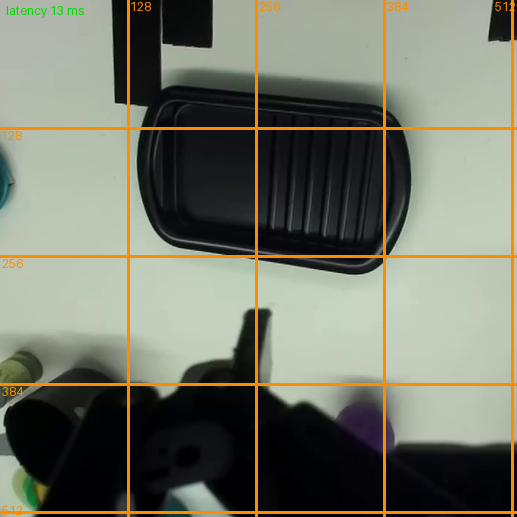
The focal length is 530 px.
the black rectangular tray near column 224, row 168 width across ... 152 millimetres.
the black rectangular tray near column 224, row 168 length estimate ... 258 millimetres.
